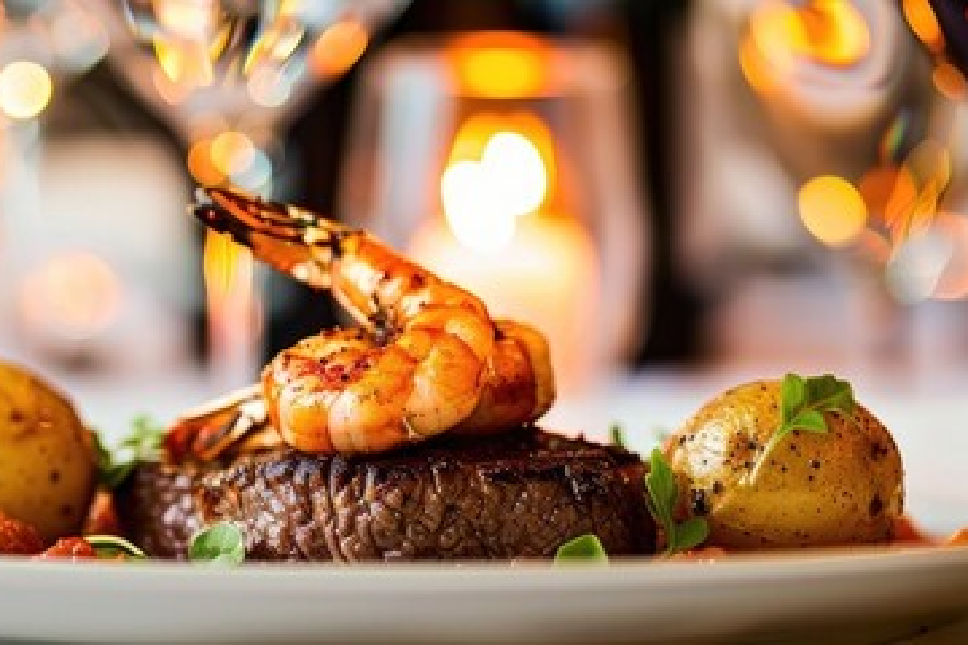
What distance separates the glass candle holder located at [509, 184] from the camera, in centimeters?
109.2 centimeters
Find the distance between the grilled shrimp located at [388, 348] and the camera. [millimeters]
630 millimeters
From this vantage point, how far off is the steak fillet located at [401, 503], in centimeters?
61.3 centimeters
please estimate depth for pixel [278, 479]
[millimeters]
628 millimeters
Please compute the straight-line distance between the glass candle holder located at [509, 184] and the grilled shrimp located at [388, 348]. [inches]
18.3 inches
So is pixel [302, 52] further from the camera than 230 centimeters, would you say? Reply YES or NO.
NO
